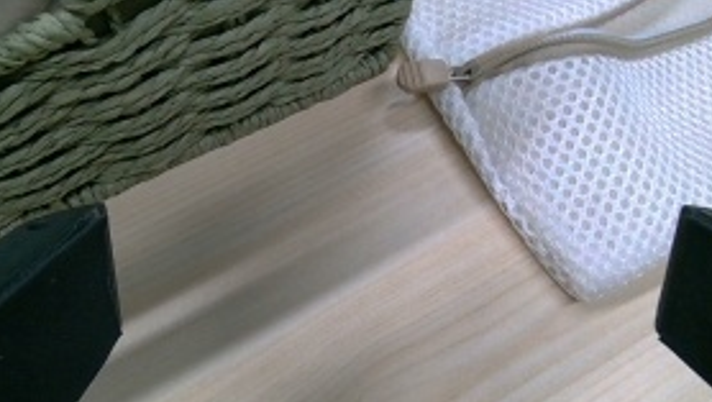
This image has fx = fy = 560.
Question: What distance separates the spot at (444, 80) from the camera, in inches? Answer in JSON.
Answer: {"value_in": 7.2}

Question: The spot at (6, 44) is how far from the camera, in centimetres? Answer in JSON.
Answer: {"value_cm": 10.0}

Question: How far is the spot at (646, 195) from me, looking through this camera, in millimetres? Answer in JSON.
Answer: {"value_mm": 173}

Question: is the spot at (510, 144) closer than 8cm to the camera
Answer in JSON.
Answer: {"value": false}

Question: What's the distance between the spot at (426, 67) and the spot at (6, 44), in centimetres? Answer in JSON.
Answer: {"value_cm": 12.1}

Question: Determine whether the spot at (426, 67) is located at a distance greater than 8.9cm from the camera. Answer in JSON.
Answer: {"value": true}

